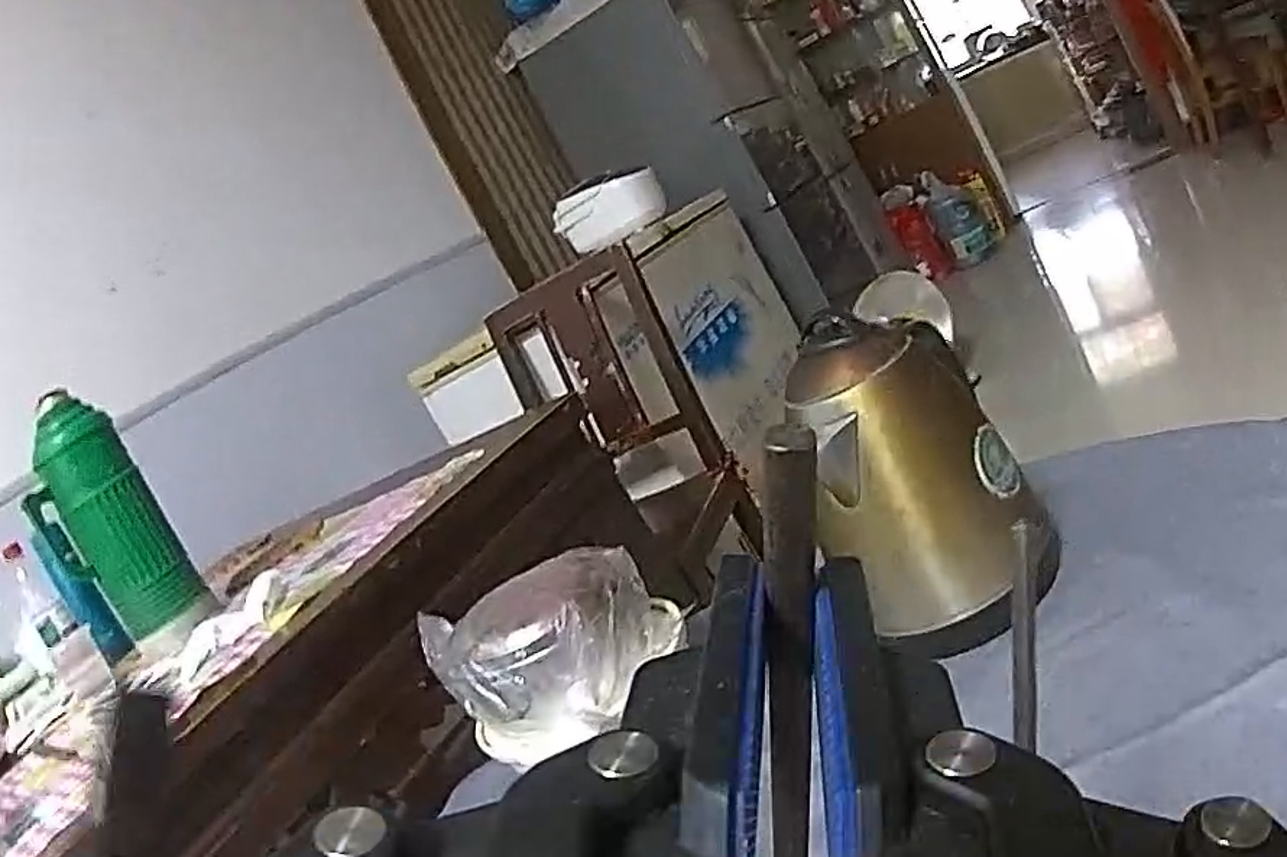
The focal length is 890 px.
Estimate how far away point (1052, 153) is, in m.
4.611
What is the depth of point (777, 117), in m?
3.364
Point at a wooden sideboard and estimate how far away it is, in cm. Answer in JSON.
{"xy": [360, 627], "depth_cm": 68.8}
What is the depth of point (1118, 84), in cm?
431.4
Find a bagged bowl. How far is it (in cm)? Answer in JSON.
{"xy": [548, 664], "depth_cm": 54.1}
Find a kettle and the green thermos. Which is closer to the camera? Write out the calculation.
Kettle: at (903, 483), depth ≈ 54.1 cm
Green thermos: at (107, 512), depth ≈ 77.8 cm
Compare the depths: 54.1 < 77.8
Closer: kettle
